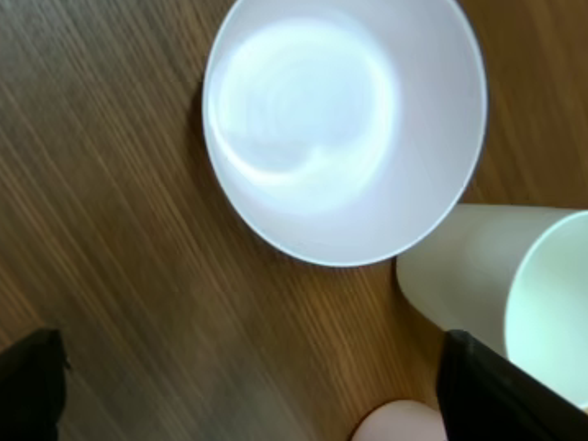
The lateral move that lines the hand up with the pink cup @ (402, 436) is 6.8 centimetres right.
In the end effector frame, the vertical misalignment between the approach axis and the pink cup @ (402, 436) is 14.6 centimetres down.
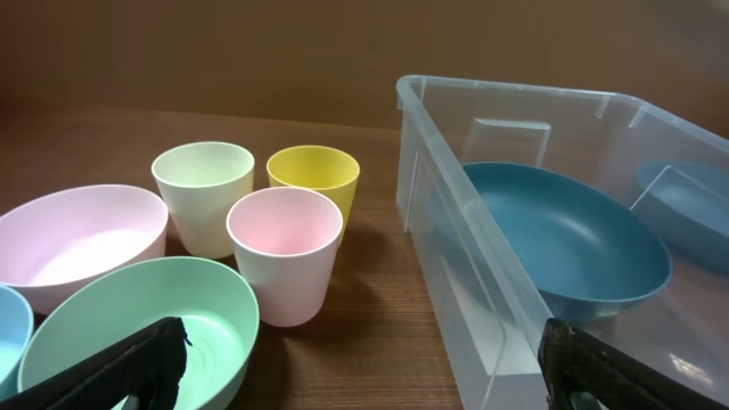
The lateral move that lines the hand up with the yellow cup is 4.6 centimetres left.
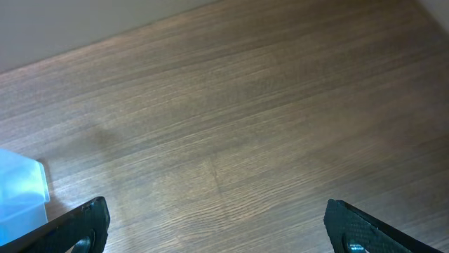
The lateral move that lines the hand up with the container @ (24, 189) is 27.4 centimetres left.
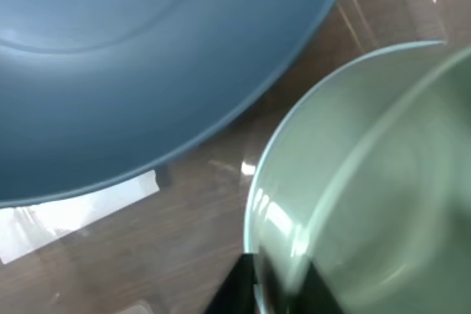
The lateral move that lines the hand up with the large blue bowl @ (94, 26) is 6.6 centimetres left.
